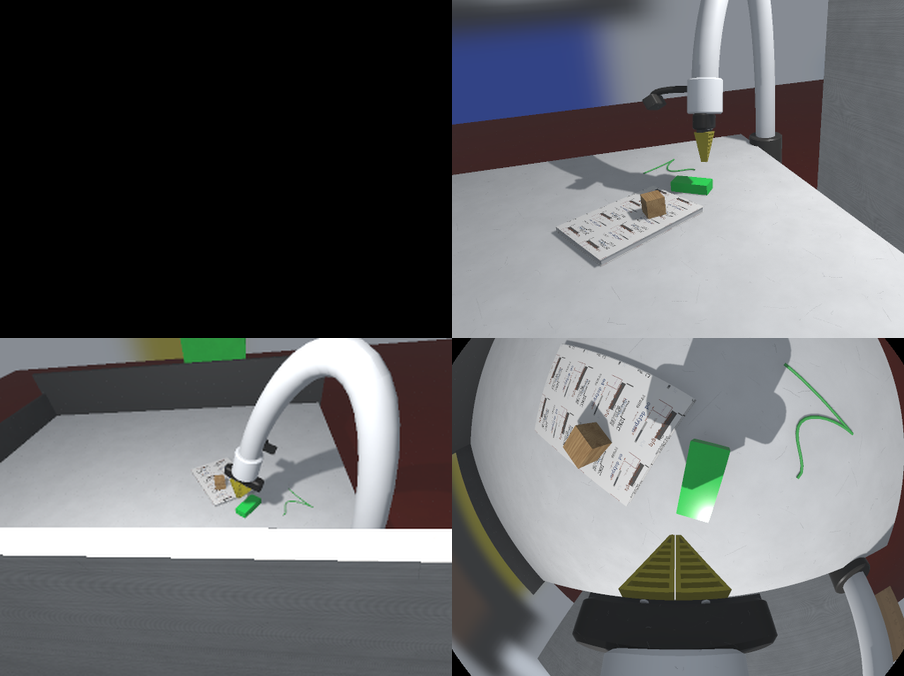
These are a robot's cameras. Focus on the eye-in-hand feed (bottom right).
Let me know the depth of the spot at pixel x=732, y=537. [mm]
210 mm from the camera.

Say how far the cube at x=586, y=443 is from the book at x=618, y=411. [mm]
Around 50 mm, point to point.

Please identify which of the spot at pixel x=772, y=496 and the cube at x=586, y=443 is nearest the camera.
Looks like the cube at x=586, y=443.

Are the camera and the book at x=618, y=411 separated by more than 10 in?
no

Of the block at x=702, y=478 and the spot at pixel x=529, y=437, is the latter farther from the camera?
yes

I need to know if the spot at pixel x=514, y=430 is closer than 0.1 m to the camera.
no

